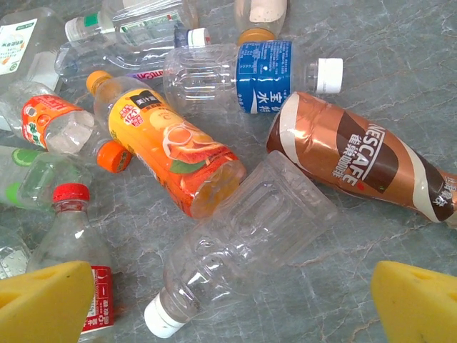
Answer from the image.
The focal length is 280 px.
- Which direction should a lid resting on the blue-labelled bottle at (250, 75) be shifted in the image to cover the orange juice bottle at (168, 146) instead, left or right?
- left
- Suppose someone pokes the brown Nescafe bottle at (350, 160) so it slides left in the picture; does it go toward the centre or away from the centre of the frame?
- toward the centre
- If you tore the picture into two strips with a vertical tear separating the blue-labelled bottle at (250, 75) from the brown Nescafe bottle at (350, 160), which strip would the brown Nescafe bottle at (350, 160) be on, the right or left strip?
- right
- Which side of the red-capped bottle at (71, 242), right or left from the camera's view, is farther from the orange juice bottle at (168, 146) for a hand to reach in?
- left
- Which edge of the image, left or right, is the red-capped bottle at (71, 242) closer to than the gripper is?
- left
